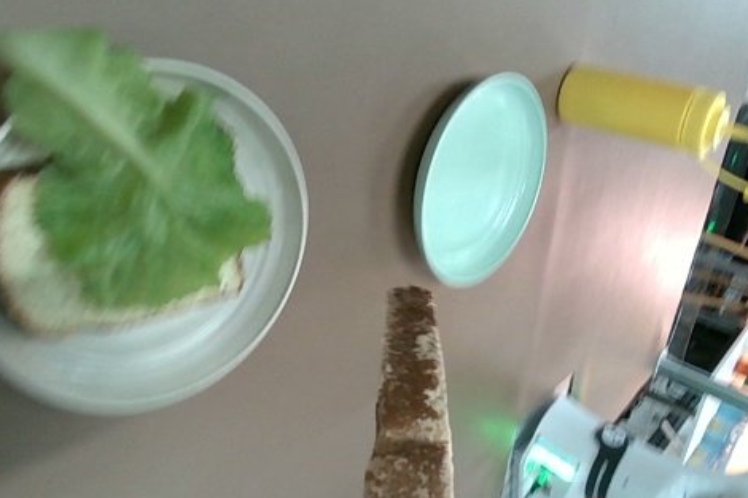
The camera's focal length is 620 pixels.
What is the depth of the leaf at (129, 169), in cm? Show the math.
True size ≈ 14.5 cm
Edges: (62, 31), (188, 291)
Apparent size = √((188 - 62)² + (291 - 31)²) = 289 px
Distance = focal length × true size / apparent size = 620 × 14.5 / 289 = 31.1 cm
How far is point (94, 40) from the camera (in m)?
0.26
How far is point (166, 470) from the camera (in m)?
0.44
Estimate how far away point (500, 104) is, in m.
0.57
